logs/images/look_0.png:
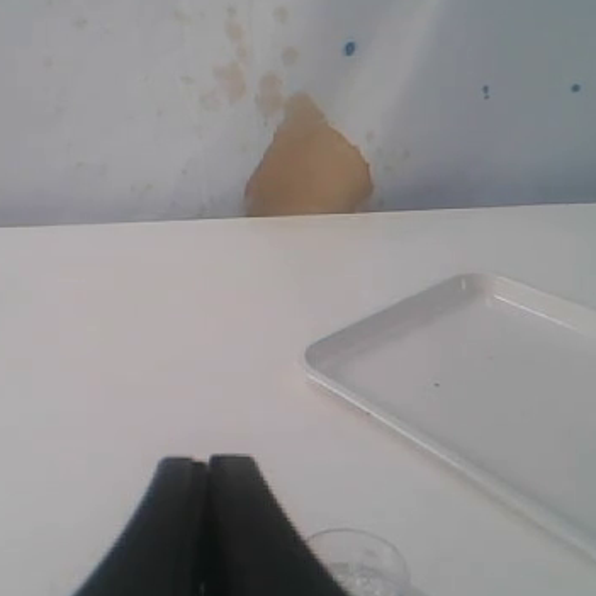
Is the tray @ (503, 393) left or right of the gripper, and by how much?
Right: 17.1 cm
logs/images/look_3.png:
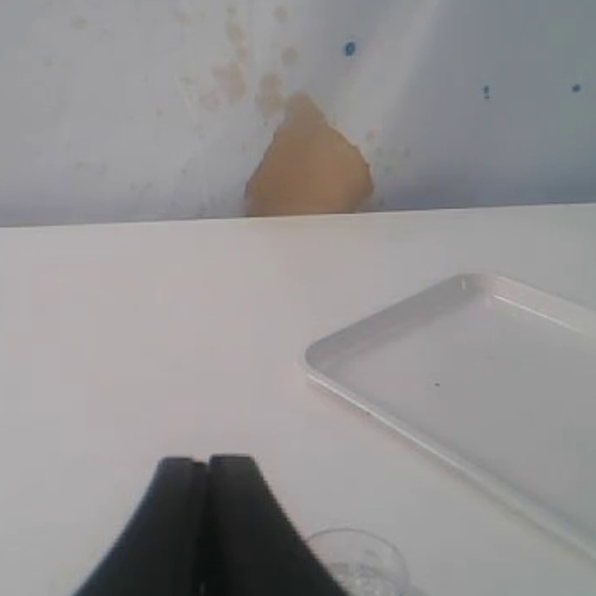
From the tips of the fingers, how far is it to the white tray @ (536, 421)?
37.1 cm
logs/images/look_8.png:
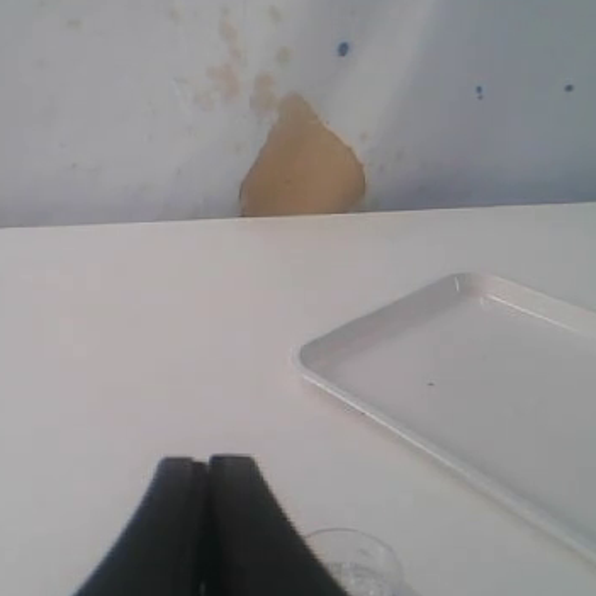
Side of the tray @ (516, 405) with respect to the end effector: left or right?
Right
